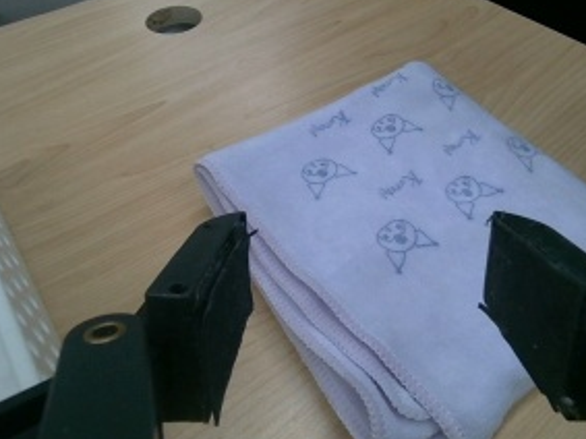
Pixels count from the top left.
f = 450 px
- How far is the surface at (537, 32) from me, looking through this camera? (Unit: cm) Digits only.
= 37.7
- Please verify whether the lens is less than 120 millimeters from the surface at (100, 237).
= Nope
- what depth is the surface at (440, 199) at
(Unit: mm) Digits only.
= 233
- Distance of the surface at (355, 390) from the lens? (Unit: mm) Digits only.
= 176
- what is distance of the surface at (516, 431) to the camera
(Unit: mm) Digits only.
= 181
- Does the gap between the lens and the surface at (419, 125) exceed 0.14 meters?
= Yep
